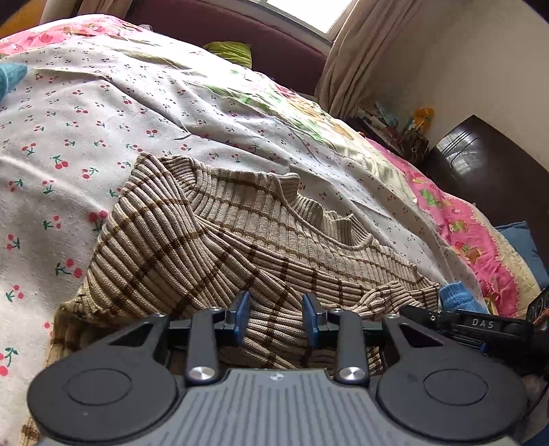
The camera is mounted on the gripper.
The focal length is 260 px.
> Tell me the distance from the camera to the cherry-print sheet located at (86, 120).
about 0.18 m
> Measure the straight-line distance from the cherry-print sheet located at (86, 120) to the point at (316, 107).
about 0.93 m
> how about the point at (316, 107), is it farther than 2 m from the camera
True or false?
false
> Tell me the distance from the viewpoint to the point at (426, 153).
about 1.33 m
> Give an estimate of the distance between the point at (204, 132) and the point at (402, 72).
about 2.14 m
> Checking: how far is the point at (204, 132) from my camera right now?
about 0.31 m
> please estimate depth for the point at (402, 72)
about 1.62 m
> Is the point at (305, 76) more distant from the camera than 3 m? True or false?
false
